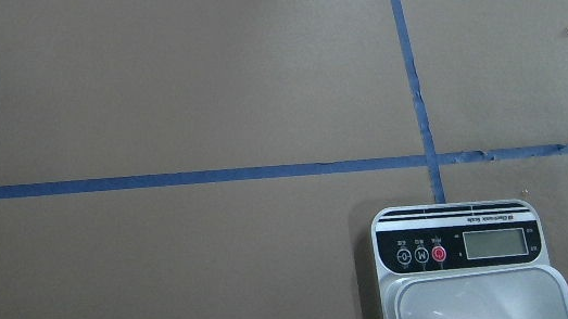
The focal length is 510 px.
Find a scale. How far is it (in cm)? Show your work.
Position in the image: (467, 273)
Endpoints: (380, 301), (562, 277)
Size in the image = √((562 − 380)² + (301 − 277)²) = 184 px
True size ≈ 14.8 cm
Depth = focal length × true size / size in the image = 510 × 14.8 / 184 = 41.0 cm
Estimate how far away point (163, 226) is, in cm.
40.0
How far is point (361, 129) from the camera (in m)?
0.44
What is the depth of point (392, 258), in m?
0.40
